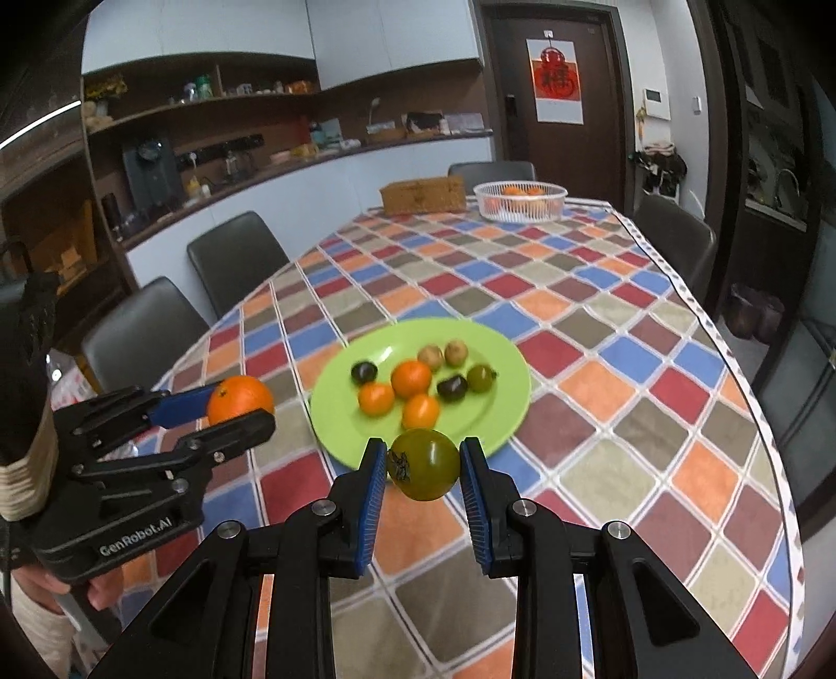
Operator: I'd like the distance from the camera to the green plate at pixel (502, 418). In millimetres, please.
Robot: 267 millimetres.
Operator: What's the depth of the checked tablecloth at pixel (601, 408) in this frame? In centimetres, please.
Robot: 27.6 centimetres.
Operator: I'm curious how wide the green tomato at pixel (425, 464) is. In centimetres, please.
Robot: 2.7 centimetres.
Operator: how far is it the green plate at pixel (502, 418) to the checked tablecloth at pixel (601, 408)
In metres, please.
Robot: 0.106 metres.
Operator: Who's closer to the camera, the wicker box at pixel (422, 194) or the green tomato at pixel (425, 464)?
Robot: The green tomato.
